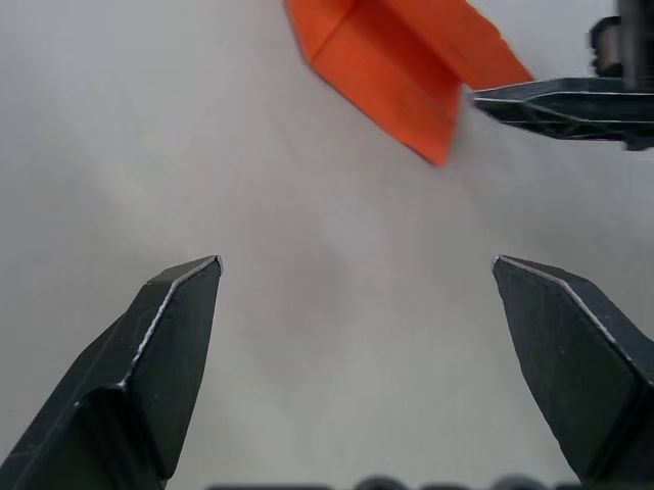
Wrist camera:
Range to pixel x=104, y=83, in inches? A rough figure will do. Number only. 5
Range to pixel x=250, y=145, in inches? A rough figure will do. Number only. 6
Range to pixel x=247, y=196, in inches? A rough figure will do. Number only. 6
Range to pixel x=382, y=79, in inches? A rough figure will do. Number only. 8
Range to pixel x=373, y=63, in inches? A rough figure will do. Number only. 8
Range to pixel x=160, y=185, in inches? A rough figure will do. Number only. 5
